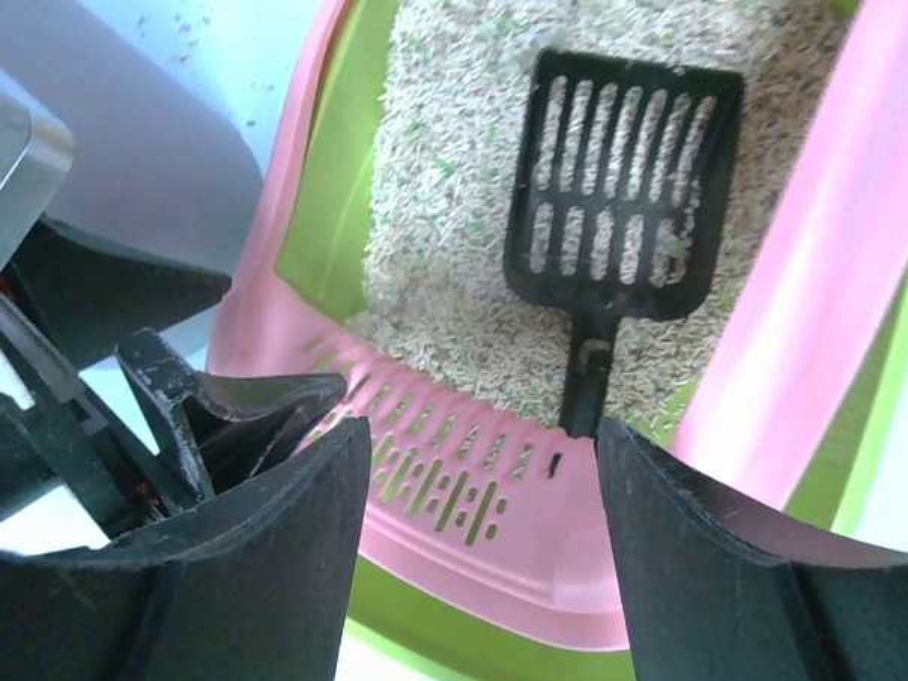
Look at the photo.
Does the black slotted scoop at 624,188 lie on the left-hand or right-hand side of the gripper?
right
Going 10 inches along the direction the fingers point: short of the black slotted scoop at 624,188 still? Reply YES or NO.
NO
